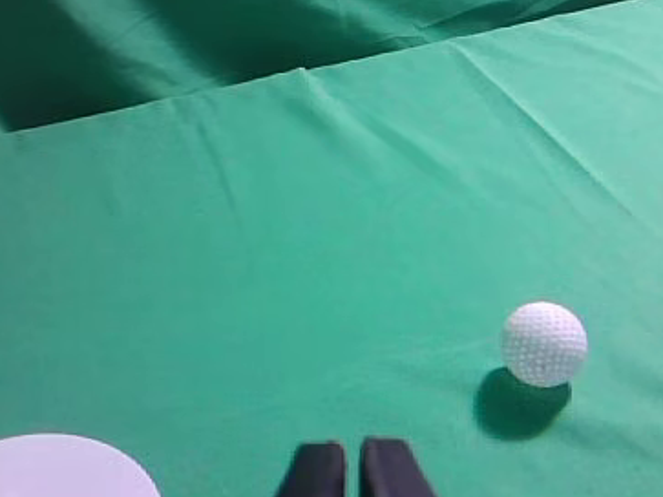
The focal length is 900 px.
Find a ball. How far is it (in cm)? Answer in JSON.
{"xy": [545, 338], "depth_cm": 41.1}
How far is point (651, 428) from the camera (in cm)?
40.8
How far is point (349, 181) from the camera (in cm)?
60.4
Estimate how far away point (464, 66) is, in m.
0.73
